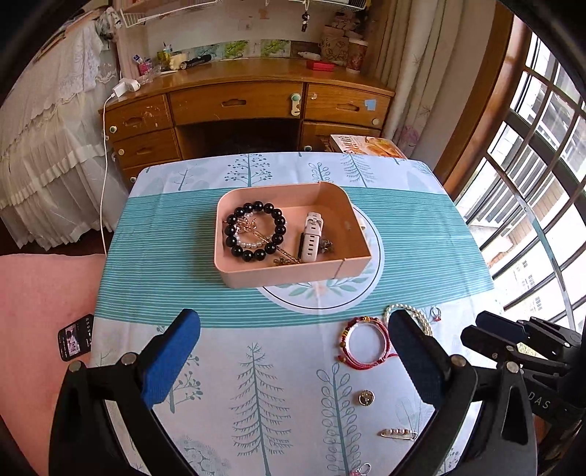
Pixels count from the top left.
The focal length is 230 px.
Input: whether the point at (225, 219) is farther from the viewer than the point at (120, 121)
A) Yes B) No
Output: B) No
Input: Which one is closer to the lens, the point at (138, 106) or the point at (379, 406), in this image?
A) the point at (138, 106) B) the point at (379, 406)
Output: B) the point at (379, 406)
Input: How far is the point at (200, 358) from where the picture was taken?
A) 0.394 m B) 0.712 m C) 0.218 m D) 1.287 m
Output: C) 0.218 m
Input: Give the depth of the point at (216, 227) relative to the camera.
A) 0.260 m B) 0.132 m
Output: A) 0.260 m
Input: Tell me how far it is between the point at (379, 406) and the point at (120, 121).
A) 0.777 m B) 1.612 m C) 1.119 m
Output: C) 1.119 m
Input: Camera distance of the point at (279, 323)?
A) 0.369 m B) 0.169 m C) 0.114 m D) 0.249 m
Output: D) 0.249 m
